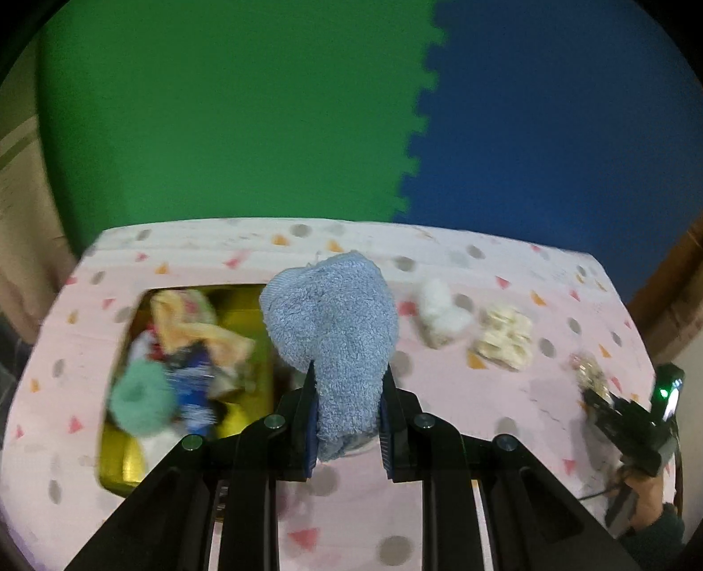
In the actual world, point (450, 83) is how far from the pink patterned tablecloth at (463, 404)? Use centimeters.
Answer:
42.3 cm
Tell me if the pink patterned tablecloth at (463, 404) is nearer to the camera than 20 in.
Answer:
Yep
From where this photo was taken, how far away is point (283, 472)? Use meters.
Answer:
0.059 m
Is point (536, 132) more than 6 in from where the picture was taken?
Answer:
Yep
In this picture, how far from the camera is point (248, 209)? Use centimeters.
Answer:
44.2 cm
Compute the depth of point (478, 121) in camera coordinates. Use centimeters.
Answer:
33.8 cm
